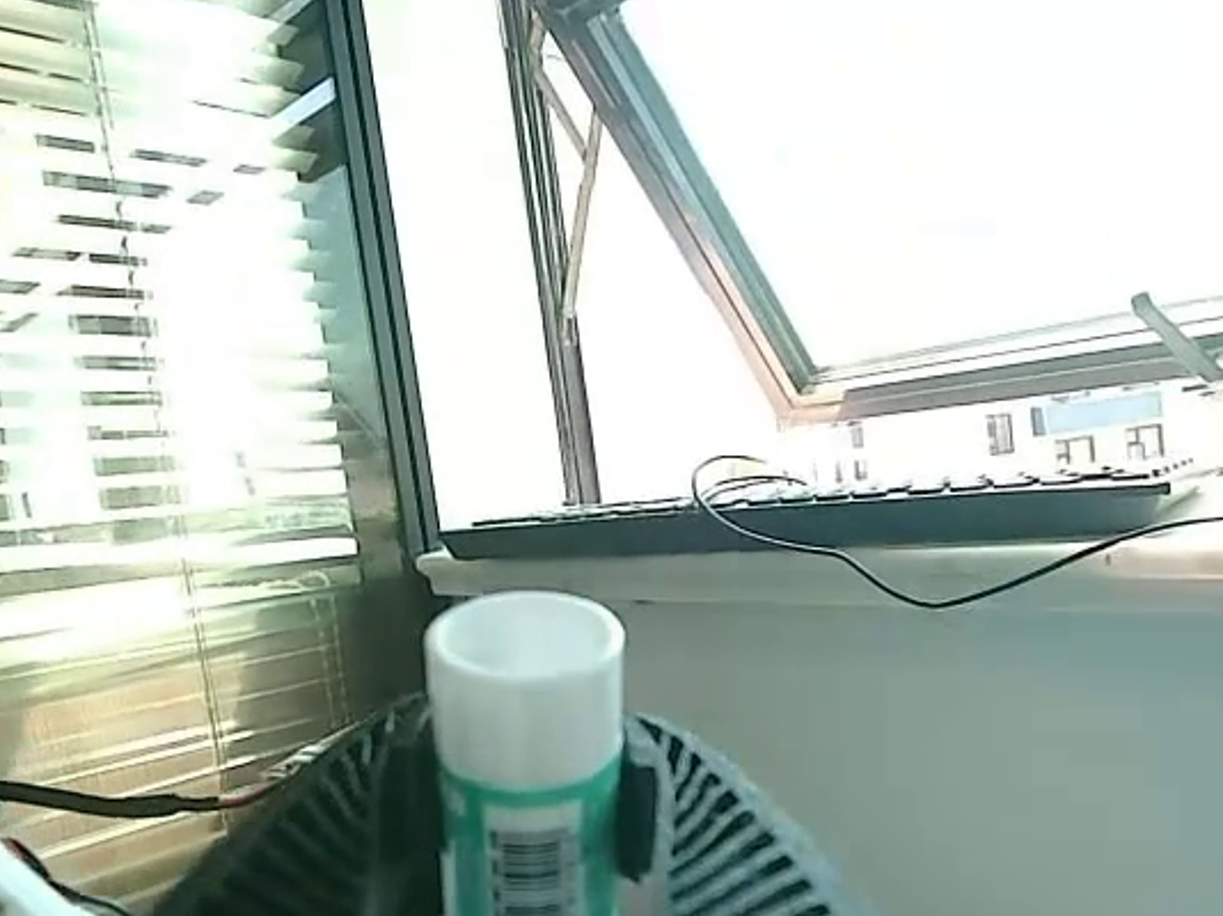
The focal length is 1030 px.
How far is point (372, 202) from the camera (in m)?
0.807
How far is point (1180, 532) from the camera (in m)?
0.409
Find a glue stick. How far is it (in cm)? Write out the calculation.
Position in the image: (527, 836)
Endpoints: (445, 835), (614, 835)
Size in the image = 614 - 445 = 169 px
Physical size: about 1.9 cm
Distance = focal length * physical size / size in the image = 1030 * 1.9 / 169 = 11.6 cm
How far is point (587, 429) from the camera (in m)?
0.972
